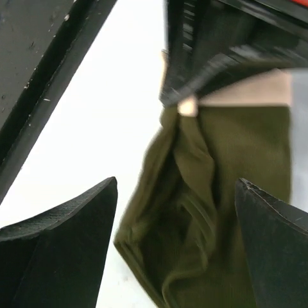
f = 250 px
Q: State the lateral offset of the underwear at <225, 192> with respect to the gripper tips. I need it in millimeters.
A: 35 mm to the right
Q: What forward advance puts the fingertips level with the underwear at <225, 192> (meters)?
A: 0.010 m
